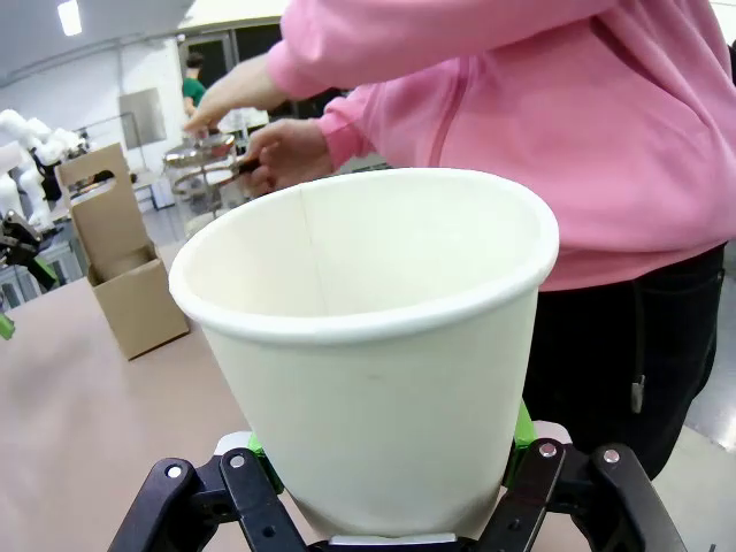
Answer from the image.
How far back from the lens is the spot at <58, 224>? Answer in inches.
83.6
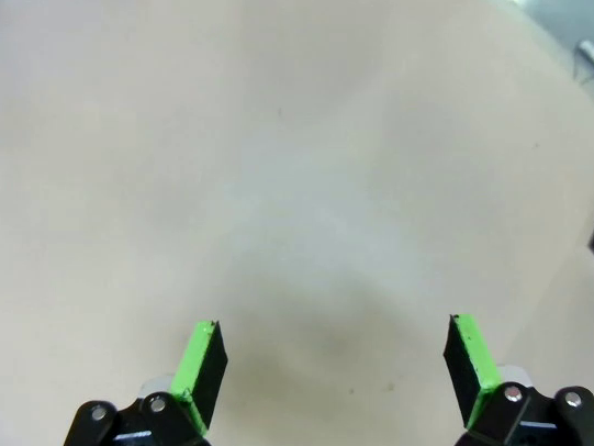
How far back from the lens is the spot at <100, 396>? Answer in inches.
9.2
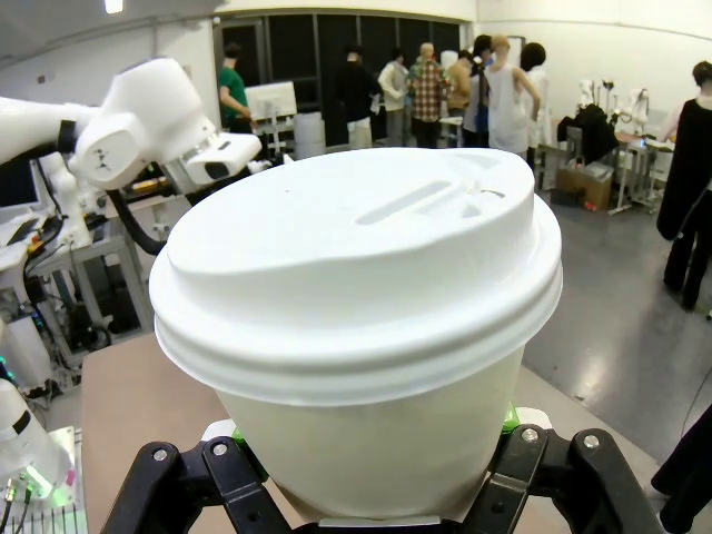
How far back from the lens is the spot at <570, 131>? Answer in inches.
147.8
